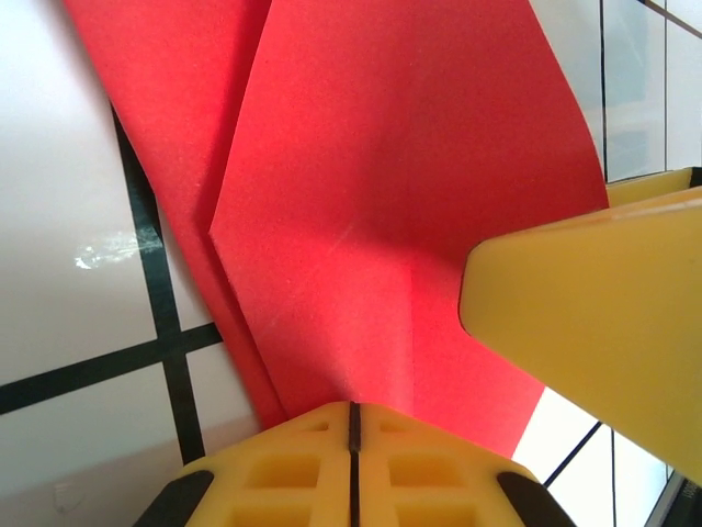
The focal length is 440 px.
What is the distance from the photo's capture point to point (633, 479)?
0.244 meters

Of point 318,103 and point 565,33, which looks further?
point 565,33

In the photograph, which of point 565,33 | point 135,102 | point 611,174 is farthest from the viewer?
point 611,174

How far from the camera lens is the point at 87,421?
0.064 meters

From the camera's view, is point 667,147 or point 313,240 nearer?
point 313,240

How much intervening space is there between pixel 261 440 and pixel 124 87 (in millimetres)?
61

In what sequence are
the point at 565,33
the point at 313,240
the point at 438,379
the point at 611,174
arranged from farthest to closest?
1. the point at 611,174
2. the point at 565,33
3. the point at 438,379
4. the point at 313,240

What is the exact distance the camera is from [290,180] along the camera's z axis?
83 mm

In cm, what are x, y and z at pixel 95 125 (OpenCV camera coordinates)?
(-3.7, -2.1, 6.3)

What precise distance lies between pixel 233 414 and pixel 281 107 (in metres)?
0.058

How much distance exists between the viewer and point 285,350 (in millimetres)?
85

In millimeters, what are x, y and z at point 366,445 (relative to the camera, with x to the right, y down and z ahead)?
(3, 30, 72)

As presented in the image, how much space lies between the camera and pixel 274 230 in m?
0.081

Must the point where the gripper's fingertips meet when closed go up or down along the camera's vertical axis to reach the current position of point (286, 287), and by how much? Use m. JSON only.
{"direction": "up", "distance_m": 0.030}

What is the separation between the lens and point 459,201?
110 millimetres

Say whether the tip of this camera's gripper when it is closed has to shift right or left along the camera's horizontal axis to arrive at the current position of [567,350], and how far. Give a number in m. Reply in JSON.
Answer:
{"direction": "right", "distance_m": 0.027}

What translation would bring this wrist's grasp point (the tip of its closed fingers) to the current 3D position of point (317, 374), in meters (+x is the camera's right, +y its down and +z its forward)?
(-0.008, -0.012, -0.004)

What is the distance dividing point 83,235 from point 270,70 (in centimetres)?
4.3

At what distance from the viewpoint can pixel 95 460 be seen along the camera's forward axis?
2.58 inches

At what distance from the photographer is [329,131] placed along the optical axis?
0.288 feet

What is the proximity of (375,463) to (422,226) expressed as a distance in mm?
58

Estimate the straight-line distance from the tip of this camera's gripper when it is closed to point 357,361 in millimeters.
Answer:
13

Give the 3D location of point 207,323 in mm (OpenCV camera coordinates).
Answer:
(-25, 10, 76)

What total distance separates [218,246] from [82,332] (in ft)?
0.079

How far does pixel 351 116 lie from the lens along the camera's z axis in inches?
3.58
